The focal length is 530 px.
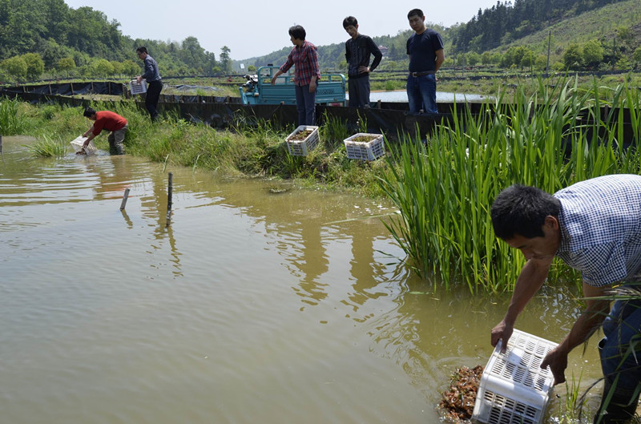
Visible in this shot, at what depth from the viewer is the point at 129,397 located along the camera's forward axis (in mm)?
2559

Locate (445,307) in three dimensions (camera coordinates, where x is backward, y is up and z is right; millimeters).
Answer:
(-3342, -606, 797)

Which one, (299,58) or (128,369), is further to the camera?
(299,58)

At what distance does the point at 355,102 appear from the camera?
26.1 ft

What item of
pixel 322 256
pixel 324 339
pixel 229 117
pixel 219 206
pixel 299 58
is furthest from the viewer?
pixel 229 117

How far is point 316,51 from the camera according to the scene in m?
7.27

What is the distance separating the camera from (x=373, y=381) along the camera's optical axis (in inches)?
104

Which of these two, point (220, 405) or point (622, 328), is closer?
point (622, 328)

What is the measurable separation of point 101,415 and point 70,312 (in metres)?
1.25

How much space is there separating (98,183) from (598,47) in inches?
2943

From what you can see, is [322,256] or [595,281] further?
[322,256]

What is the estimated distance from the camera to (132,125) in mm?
10680

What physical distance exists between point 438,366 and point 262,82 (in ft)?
31.0

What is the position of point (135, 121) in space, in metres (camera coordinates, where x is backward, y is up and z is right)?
(-10.87, 1.87, -3.83)

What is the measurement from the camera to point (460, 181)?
3207mm

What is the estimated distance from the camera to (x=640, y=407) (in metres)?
2.15

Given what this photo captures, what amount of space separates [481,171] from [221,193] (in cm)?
440

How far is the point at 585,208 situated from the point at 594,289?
31 centimetres

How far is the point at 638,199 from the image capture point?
1742 mm

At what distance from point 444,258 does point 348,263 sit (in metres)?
1.05

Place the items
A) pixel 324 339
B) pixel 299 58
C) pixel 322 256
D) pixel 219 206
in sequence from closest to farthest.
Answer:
pixel 324 339 < pixel 322 256 < pixel 219 206 < pixel 299 58

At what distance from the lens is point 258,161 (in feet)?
25.7

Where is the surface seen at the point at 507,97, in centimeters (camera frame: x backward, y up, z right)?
(-382, 83, 136)
